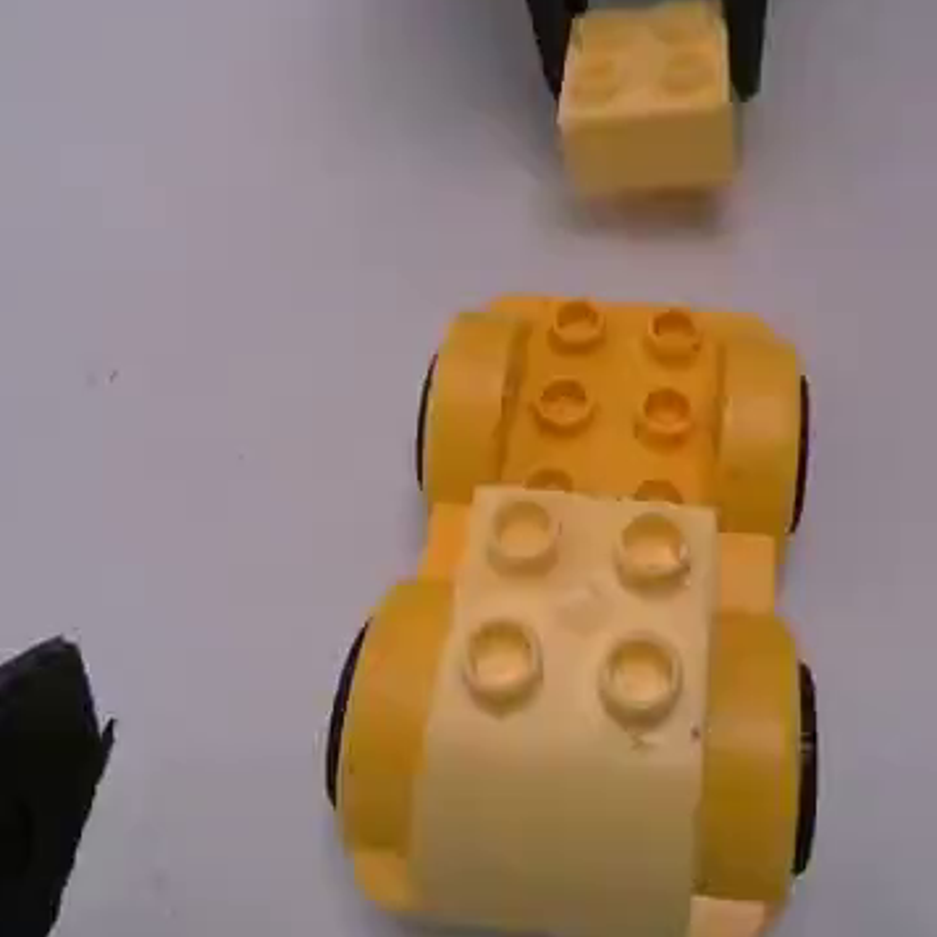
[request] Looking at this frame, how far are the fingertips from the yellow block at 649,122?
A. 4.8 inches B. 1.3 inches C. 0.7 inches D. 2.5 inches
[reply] A.
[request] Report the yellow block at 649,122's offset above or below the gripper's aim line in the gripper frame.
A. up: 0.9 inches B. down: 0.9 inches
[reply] A.
